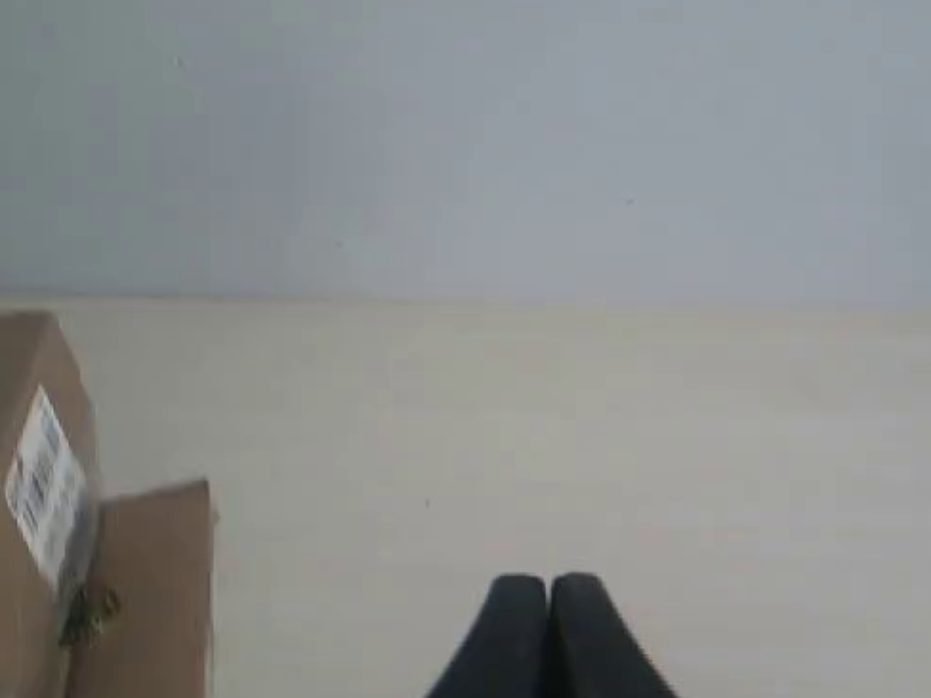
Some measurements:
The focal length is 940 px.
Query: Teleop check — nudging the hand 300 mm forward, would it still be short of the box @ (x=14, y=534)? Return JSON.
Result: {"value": false}
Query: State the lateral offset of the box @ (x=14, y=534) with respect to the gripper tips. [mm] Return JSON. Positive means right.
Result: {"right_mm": -173}
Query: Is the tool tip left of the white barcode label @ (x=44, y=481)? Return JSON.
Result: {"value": false}
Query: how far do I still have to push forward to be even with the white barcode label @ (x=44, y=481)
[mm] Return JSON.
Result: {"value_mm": 217}
